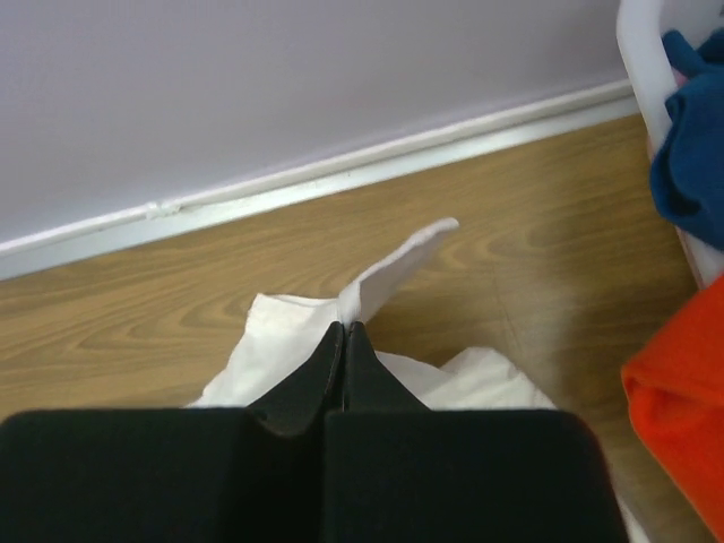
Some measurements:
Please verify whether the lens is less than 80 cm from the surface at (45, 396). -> yes
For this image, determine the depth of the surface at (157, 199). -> 33.5 cm
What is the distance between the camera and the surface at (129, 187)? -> 30.8 cm
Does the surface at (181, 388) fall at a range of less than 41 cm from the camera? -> yes
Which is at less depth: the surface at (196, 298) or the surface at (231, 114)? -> the surface at (231, 114)
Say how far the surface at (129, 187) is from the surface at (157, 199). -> 2.8 cm
